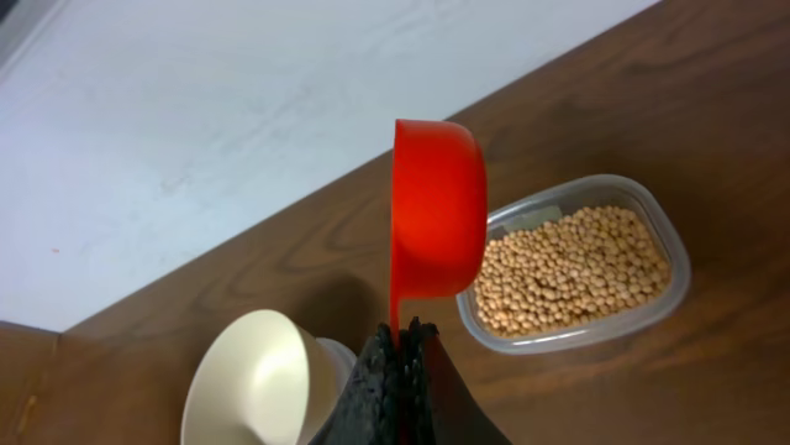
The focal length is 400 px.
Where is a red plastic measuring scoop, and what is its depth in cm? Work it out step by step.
Position in the image: (437, 155)
Edge pixels: (437, 296), (440, 121)
Apparent span = sqrt((440 - 437)^2 + (296 - 121)^2) = 175 px
True span ≈ 4.6 cm
Depth = focal length * true span / apparent span = 400 * 4.6 / 175 = 10.5 cm
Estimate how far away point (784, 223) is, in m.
0.291
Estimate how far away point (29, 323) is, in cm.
86.4
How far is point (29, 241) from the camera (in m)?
0.647
